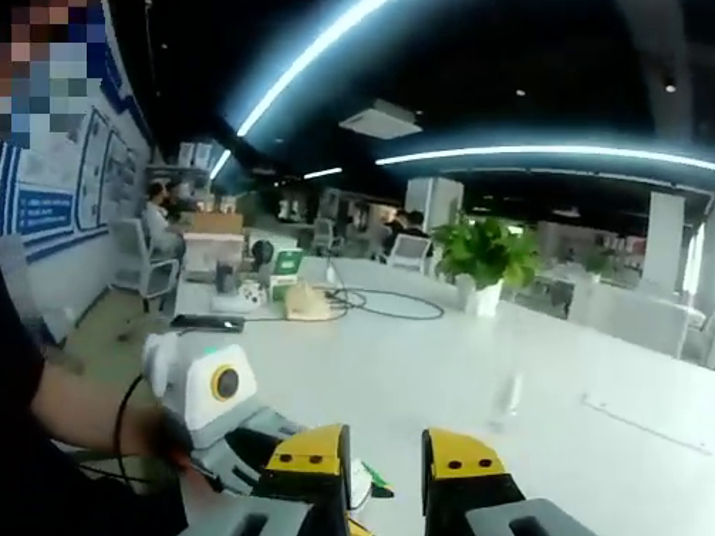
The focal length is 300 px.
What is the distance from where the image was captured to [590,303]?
3.029 feet

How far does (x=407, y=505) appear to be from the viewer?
214mm

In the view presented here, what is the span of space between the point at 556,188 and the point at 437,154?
210.6 cm

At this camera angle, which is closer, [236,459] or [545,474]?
[236,459]

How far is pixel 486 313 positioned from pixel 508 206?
453.5 cm

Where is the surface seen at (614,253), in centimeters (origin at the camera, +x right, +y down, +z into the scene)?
(408.9, -30.8, 356.1)

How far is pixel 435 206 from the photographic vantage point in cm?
509.3

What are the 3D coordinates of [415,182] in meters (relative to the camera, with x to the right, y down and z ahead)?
(1.009, -1.531, 5.174)

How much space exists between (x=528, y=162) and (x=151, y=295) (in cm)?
496.0

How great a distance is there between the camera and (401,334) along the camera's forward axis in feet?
2.266

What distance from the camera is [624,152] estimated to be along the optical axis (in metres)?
2.351

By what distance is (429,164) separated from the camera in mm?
4923

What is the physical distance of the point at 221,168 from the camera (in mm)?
5052

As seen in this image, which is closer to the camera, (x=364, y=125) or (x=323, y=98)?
(x=323, y=98)

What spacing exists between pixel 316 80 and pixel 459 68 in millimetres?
1639

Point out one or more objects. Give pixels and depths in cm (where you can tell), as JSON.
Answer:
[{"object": "green plant", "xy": [486, 250], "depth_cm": 81.6}, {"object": "clear cover", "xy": [508, 398]}, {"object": "white desk", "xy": [640, 461]}]

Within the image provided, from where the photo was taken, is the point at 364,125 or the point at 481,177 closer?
the point at 364,125

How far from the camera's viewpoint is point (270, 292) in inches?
32.25
